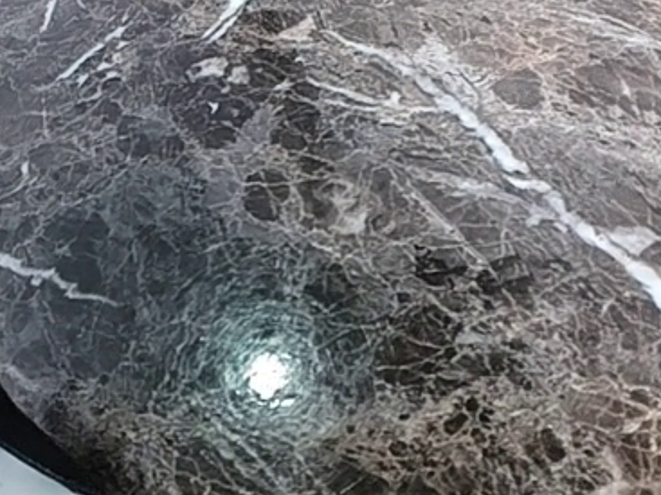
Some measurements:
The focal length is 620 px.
the spot at pixel (447, 472) depth = 128 millimetres
estimated depth of the spot at pixel (90, 281) = 181 millimetres
front-most of the spot at pixel (404, 483), the spot at pixel (298, 105) = the spot at pixel (404, 483)
the spot at pixel (380, 488) range from camera = 130 millimetres
lens-to-spot at pixel (364, 265) distance = 161 millimetres
viewer distance to the spot at pixel (256, 252) = 171 millimetres
